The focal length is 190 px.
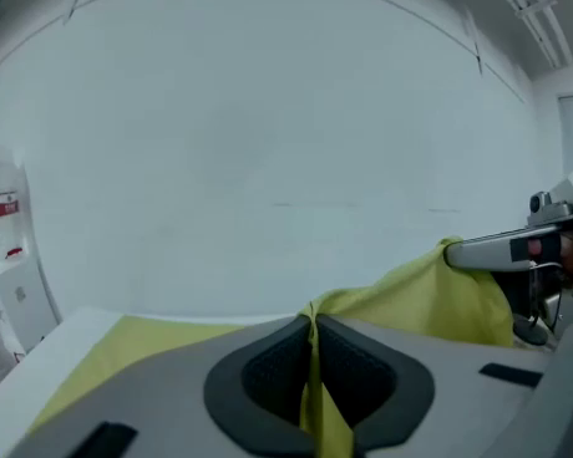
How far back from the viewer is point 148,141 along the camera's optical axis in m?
0.554

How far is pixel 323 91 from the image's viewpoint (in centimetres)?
59.2

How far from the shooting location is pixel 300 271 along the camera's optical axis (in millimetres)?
699

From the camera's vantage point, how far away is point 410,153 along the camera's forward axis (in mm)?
677

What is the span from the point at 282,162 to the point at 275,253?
0.322m

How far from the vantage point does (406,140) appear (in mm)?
663

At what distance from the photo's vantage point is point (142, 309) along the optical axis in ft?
2.136

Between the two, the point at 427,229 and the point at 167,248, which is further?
the point at 427,229

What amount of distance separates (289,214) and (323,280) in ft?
0.960

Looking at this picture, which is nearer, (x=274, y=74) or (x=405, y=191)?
(x=274, y=74)

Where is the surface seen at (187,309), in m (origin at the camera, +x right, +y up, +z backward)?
(-0.392, -0.313, -0.673)

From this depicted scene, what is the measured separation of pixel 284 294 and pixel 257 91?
2.460ft

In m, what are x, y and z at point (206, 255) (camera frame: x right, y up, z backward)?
(-0.287, -0.095, -0.649)

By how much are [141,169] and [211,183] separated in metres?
0.267

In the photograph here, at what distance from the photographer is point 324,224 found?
68.4 cm

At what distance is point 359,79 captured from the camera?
594 millimetres

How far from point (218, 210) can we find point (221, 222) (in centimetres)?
3.9

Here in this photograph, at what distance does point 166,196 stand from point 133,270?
0.323 m

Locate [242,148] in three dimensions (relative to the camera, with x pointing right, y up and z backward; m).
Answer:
(-0.152, 0.270, -0.604)

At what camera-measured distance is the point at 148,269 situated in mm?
630

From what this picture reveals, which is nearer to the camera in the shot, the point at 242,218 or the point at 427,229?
the point at 242,218
